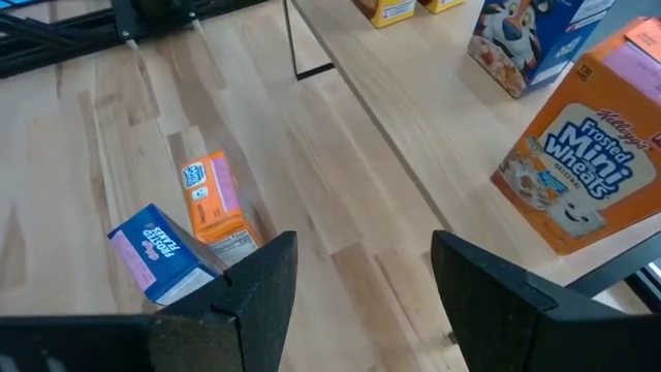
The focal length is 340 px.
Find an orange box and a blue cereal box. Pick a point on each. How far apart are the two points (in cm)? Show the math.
Orange box: pixel (223, 230), depth ~ 26.8 cm
Blue cereal box: pixel (531, 32), depth ~ 24.7 cm
Gap in the image plane ~ 28.0 cm
Depth gap = 26.8 - 24.7 = 2.1 cm
Distance = sqrt(gap in the image plane**2 + depth gap**2) = sqrt(28.0**2 + 2.1**2) = 28.1 cm
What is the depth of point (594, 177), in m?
0.165
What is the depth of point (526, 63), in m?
0.264
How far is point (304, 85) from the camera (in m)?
0.500
